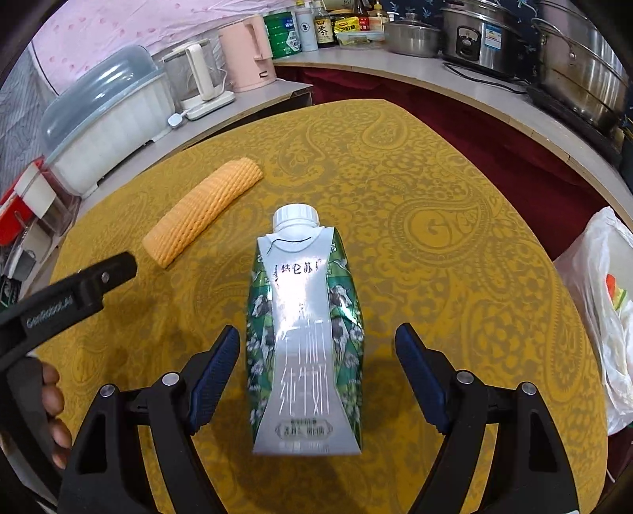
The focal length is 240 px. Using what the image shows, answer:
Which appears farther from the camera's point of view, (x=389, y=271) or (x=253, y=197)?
(x=253, y=197)

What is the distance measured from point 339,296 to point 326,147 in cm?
20.5

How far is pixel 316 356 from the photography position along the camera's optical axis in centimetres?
10.0

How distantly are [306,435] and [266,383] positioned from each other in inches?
1.12

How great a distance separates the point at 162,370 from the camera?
0.469 ft

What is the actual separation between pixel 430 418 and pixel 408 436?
5.7 cm

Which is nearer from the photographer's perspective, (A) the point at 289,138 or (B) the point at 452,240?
(B) the point at 452,240

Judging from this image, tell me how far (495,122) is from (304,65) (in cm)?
51.3

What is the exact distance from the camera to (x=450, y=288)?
147mm

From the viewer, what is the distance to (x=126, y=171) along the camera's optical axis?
1.369ft

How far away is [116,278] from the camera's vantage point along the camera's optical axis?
0.11m

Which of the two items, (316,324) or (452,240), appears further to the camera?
(452,240)

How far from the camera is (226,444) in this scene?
11.3 cm

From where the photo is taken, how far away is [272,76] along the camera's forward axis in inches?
22.41

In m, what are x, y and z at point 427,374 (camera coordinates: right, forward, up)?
(0.039, 0.075, -0.039)

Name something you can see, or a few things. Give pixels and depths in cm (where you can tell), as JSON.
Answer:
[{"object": "orange foam net sleeve", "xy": [204, 210]}, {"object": "white plastic trash bag", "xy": [605, 308]}, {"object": "yellow patterned table", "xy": [435, 222], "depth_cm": 18.0}]

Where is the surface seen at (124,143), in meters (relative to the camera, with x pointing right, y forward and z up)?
(-0.479, 0.406, 0.303)

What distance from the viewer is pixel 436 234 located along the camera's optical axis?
6.82 inches
